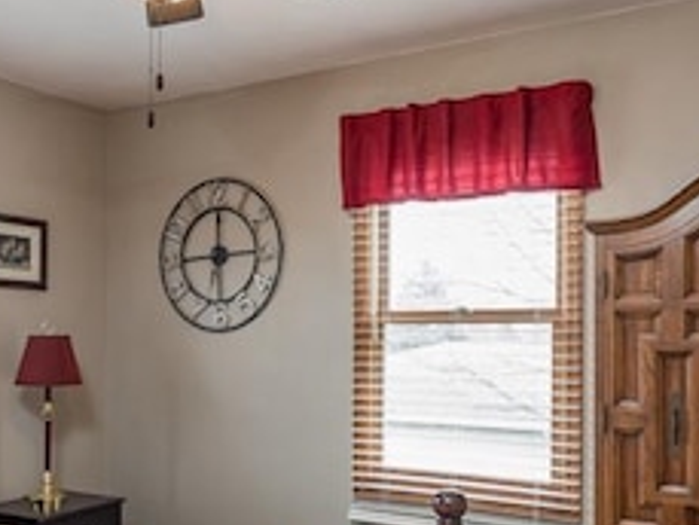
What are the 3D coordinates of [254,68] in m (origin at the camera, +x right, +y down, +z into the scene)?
(-0.45, -0.86, 4.20)

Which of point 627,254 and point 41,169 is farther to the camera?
point 41,169

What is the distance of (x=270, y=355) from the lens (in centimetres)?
429

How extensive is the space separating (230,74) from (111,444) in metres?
1.97

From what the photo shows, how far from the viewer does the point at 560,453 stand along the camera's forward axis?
374 cm

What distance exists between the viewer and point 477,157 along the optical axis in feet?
12.8

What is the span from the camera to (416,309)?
4.04 meters

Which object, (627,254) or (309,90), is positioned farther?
(309,90)

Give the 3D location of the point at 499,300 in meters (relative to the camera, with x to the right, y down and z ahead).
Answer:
(0.56, 0.17, 3.90)

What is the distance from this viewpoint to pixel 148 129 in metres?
4.66

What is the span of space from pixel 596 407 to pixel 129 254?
245cm

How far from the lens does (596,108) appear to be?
380 cm

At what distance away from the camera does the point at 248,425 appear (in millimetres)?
4319

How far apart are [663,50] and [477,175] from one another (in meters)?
0.76

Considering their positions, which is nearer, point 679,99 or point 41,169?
point 679,99

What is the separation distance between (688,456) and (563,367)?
715 mm

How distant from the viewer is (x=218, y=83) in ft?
14.4

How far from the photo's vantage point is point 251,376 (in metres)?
4.32

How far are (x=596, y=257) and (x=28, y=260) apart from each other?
2.49 metres

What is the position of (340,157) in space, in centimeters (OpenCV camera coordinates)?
(-7, -45, 418)

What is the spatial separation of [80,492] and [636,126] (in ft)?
9.59
